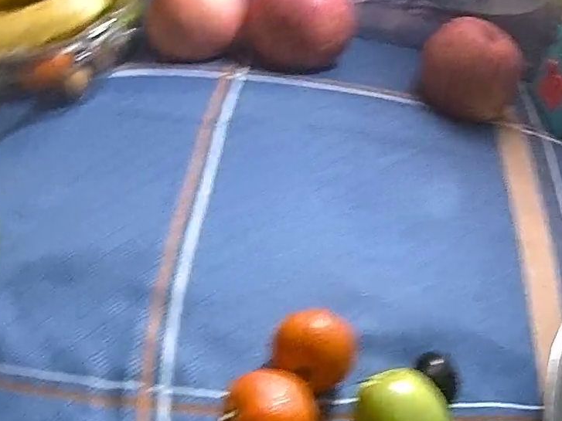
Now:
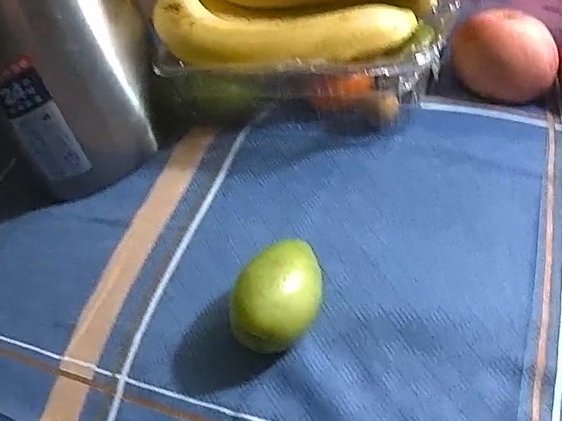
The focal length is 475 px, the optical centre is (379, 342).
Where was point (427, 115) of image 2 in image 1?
[116, 81]
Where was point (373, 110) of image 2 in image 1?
[69, 83]
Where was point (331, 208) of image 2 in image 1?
[19, 176]
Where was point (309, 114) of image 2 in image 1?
[22, 95]
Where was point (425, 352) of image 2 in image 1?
[68, 287]
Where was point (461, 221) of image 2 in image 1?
[117, 171]
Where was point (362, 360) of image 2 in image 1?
[21, 299]
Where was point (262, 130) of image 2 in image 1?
out of view
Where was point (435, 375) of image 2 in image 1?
[74, 305]
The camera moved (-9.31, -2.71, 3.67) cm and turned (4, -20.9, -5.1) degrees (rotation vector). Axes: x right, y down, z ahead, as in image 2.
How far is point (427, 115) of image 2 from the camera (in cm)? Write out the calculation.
Match in image 1: (116, 81)
Lens distortion: too large to triangulate
Depth ≈ 28.2 cm
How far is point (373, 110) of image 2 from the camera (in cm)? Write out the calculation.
Match in image 1: (69, 83)
Lens distortion: too large to triangulate
Depth ≈ 26.4 cm
